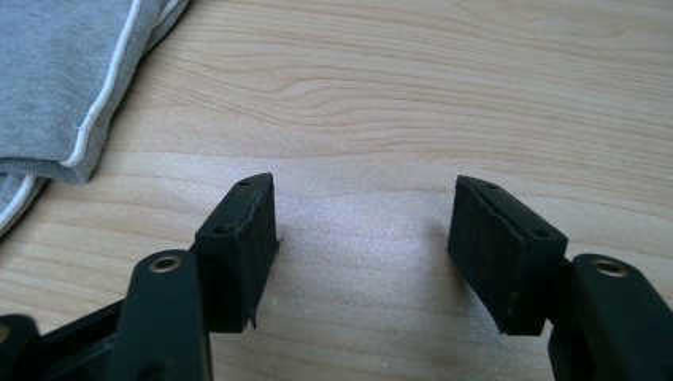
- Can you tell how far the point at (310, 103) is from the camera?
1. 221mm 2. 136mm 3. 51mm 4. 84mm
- 2
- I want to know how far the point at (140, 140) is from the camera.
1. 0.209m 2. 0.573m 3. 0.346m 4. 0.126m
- 4
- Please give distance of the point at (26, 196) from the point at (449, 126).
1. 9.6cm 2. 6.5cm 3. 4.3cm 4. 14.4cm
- 4
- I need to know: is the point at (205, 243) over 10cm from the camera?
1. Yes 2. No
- 2
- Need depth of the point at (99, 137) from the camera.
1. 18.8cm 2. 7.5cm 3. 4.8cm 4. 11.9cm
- 4
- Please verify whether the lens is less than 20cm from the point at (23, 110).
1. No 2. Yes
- 2
